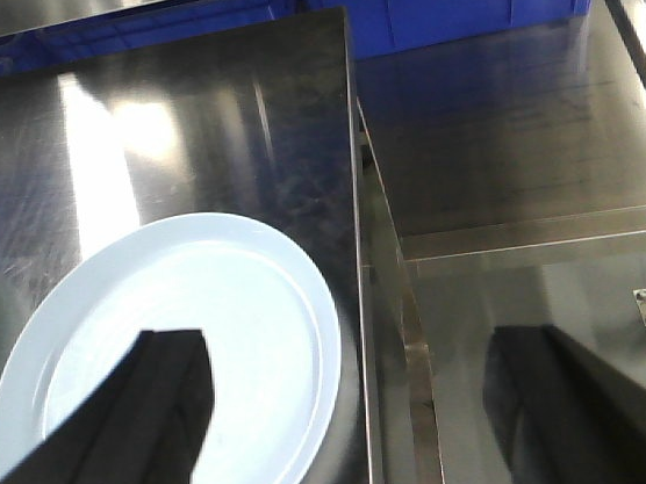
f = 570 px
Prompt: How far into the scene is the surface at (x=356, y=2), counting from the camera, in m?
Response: 0.935 m

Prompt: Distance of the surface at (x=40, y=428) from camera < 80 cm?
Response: Yes

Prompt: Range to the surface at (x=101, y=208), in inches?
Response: 15.6 in

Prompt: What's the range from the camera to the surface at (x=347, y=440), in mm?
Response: 280 mm

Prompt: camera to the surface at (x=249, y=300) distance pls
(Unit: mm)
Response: 326 mm

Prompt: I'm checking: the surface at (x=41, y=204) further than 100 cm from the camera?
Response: No

